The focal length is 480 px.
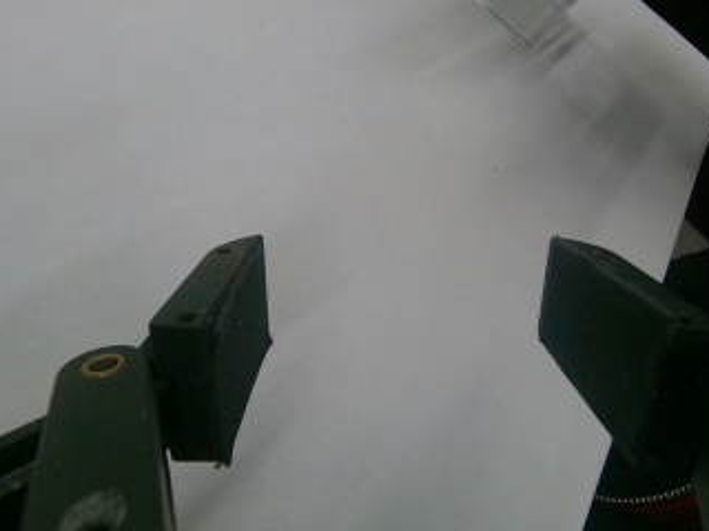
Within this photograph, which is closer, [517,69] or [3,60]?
[3,60]

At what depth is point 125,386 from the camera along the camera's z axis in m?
0.065

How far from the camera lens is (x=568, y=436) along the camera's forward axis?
19.8cm

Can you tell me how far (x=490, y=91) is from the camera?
291 mm

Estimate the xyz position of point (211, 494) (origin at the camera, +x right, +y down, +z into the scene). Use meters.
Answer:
(-0.041, 0.066, 0.138)

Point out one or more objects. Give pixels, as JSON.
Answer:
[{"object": "clear holder", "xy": [528, 18]}]

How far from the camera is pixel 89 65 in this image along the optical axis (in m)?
0.189

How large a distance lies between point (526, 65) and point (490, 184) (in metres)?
0.125

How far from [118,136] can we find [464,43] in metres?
0.222

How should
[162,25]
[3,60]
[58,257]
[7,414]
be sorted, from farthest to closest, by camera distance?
[162,25] → [3,60] → [58,257] → [7,414]

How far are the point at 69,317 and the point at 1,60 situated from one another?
0.342ft

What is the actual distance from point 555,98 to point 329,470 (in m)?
0.280

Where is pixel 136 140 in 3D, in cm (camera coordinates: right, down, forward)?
(-8.2, -4.7, 18.1)

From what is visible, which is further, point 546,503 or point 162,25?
point 162,25

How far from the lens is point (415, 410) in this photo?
6.92 inches

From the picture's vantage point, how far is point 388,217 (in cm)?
21.3

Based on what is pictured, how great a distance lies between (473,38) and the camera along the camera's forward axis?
1.022 ft

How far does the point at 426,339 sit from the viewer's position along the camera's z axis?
0.630ft
